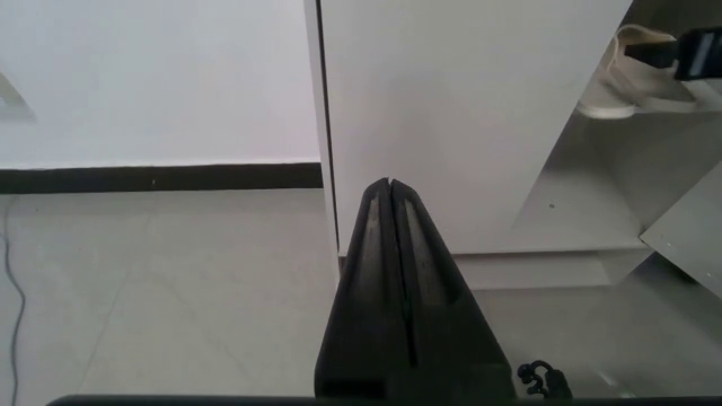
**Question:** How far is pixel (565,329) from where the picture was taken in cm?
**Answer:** 68.5cm

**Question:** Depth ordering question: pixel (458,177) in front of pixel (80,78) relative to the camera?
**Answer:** yes

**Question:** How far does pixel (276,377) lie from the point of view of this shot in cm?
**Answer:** 62.9cm

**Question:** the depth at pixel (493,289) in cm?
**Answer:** 73.2cm

